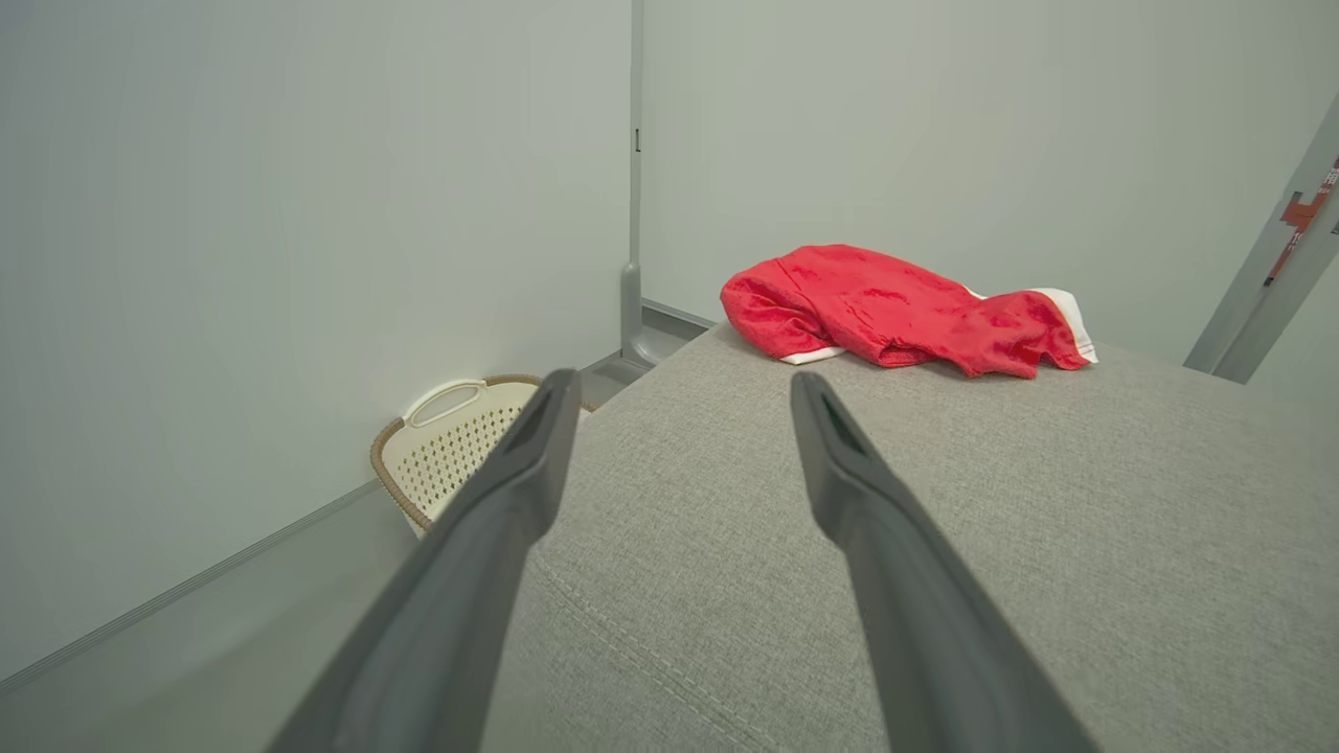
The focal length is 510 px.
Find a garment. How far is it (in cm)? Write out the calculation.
Pixel: (889, 307)
Endpoints: (721, 298), (1083, 322)
Size in pixels = √((1083 − 721)² + (322 − 298)²) = 363 px
Physical size ≈ 29.9 cm
Distance from the camera = focal length × physical size / size in pixels = 510 × 29.9 / 363 = 42.0 cm
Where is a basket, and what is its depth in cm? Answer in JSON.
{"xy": [450, 445], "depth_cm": 69.7}
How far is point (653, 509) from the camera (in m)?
0.282
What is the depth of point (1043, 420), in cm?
34.1
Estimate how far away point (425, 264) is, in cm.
59.1
